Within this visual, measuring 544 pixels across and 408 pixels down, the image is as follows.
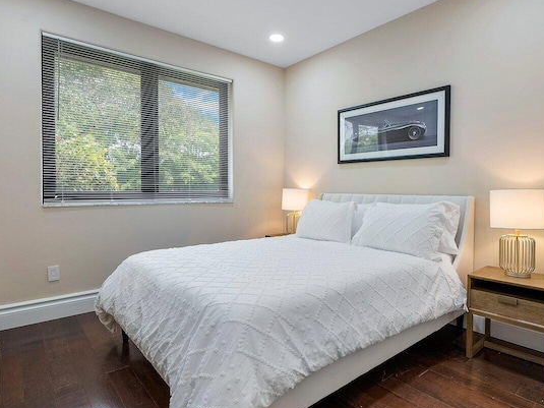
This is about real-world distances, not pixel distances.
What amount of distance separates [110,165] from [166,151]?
547 mm

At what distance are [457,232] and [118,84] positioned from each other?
3.17m

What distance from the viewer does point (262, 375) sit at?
1250 millimetres

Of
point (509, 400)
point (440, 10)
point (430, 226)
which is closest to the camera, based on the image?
point (509, 400)

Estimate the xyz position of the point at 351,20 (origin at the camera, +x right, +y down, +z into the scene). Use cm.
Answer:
(73, -167, 309)

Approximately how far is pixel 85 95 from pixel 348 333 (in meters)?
2.89

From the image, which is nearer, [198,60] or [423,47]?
[423,47]

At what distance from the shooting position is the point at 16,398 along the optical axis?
1800 millimetres

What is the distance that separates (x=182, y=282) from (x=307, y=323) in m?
0.64

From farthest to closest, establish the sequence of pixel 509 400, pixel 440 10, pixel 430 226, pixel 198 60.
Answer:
pixel 198 60, pixel 440 10, pixel 430 226, pixel 509 400

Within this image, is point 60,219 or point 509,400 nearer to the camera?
point 509,400

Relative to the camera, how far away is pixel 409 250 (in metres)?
2.31

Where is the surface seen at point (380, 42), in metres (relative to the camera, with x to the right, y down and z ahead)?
(1.03, -1.53, 3.18)

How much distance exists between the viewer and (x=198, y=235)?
366cm

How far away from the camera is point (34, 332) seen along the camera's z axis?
8.64 ft

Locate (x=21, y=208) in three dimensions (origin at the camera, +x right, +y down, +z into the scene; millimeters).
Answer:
(-1935, 32, 2739)

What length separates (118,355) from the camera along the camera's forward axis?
224 cm

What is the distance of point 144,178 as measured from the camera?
11.0 feet

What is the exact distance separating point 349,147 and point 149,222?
2132 millimetres

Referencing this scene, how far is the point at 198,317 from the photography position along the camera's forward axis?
4.60 feet

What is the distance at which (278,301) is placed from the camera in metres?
1.42

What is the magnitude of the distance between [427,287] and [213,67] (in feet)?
10.0

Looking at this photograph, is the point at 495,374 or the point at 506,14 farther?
the point at 506,14
